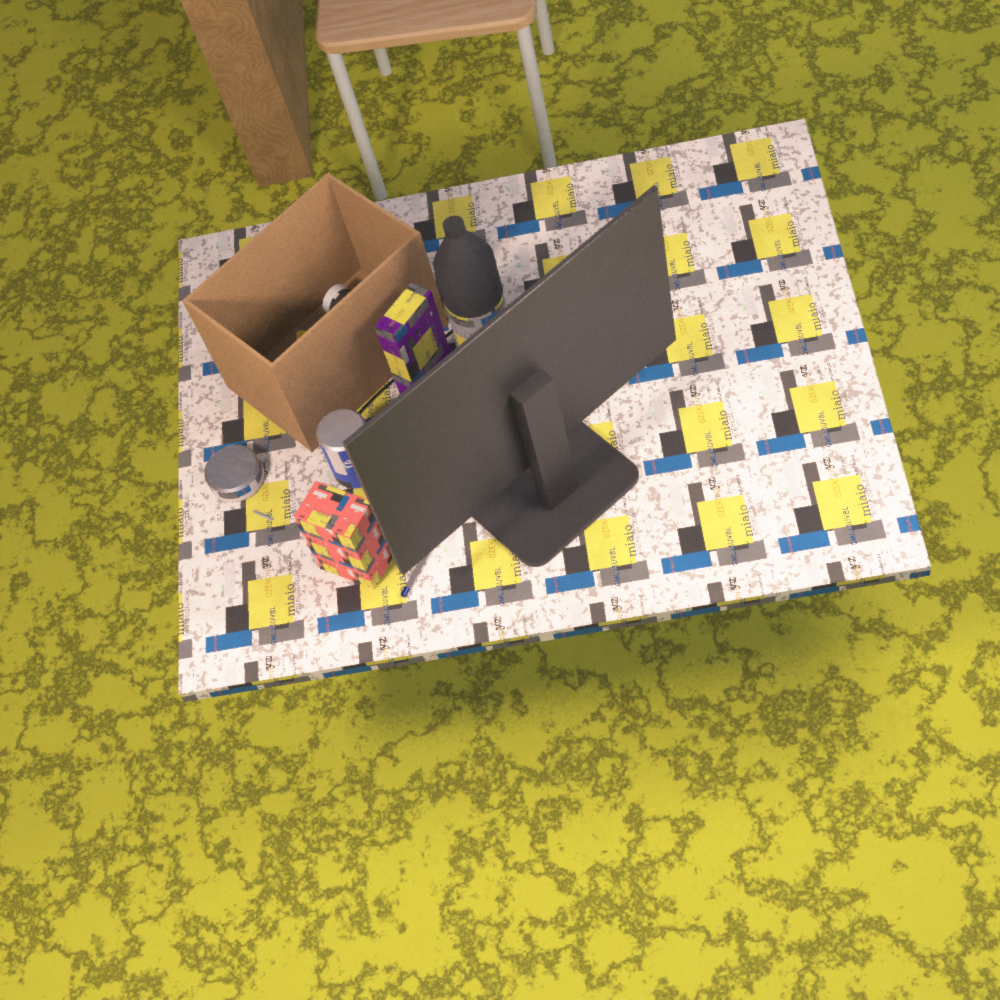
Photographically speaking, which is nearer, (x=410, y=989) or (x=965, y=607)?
(x=410, y=989)

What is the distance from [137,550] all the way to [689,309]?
1300mm

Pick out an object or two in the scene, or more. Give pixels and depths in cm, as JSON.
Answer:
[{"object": "bottle", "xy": [467, 279], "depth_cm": 232.9}, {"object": "box", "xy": [412, 336], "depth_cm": 239.6}]

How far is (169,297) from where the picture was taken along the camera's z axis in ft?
11.807

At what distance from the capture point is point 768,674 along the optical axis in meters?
2.912

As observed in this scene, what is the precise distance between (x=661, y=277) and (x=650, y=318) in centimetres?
6.9

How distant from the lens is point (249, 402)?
8.433 feet

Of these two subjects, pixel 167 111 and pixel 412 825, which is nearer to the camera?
pixel 412 825

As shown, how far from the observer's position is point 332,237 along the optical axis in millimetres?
2586

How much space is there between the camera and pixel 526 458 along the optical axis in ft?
7.527

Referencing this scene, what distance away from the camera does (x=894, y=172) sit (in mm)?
3451

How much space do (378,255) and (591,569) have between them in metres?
0.628

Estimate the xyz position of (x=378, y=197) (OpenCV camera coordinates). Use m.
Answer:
(-0.266, -0.662, 3.639)

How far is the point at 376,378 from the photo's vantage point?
2532 mm

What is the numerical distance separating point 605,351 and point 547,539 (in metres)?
0.283

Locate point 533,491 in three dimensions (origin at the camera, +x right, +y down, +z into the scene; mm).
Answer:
(48, -12, 2399)

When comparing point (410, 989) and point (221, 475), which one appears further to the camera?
point (410, 989)

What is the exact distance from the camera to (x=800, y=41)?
12.098 feet
